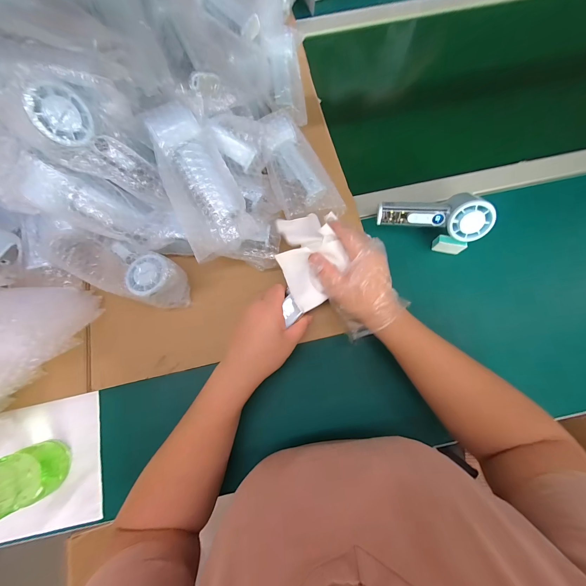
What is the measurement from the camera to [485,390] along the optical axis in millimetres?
291

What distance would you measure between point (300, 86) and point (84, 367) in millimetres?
570

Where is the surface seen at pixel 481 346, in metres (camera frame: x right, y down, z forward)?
(0.597, 0.170, 0.811)

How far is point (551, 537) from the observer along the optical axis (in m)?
0.182

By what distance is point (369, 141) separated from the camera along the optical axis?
127.8 cm

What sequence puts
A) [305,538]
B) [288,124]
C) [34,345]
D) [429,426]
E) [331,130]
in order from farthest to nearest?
[331,130] > [288,124] > [429,426] > [34,345] > [305,538]

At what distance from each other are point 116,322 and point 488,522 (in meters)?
0.484

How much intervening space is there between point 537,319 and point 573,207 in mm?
300

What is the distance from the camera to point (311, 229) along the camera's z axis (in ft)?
1.159

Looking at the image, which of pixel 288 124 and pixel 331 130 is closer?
pixel 288 124

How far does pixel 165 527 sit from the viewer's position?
10.02 inches

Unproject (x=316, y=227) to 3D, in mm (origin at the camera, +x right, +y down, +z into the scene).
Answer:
(32, -90, 351)

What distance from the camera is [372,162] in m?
1.314

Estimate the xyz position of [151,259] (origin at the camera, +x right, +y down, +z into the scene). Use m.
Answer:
(-0.183, -0.044, 0.332)

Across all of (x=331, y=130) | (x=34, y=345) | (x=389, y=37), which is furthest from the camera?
(x=331, y=130)

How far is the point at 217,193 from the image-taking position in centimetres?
30.5

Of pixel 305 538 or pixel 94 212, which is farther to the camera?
pixel 94 212

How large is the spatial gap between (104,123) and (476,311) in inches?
38.17

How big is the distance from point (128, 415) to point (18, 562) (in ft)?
4.441

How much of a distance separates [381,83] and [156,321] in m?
1.333

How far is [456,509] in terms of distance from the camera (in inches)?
7.52

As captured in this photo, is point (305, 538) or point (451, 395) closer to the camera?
point (305, 538)

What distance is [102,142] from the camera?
0.296m
